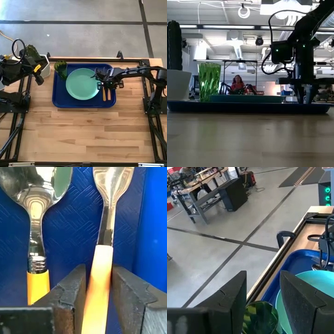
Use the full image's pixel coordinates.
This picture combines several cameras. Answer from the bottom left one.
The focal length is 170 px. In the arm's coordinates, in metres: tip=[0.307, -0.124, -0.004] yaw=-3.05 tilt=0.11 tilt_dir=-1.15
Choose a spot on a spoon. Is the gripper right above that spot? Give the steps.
Spoon: pixel (32, 180)
Going straight down, the gripper lands at: (98, 270)
Error right in the picture ≈ -0.037 m
Error up in the picture ≈ 0.055 m
Picture right, in the arm's axes = (cos(yaw), sin(yaw)) = (cos(-3.05), sin(-3.05)) = (-0.996, -0.091)
Picture up, in the arm's axes = (-sin(yaw), cos(yaw)) = (0.091, -0.996)
Move = error right × picture right + error up × picture up = -0.037 × (-0.996, -0.091) + 0.055 × (0.091, -0.996) = (0.042, -0.051) m
New position = tip + move = (0.307, -0.124) + (0.042, -0.051) = (0.349, -0.175) m
Distance to move = √(0.042² + (-0.051)²) = 0.066 m
Lined up (within 0.02 m)? 0.066 ≥ 0.02, so no
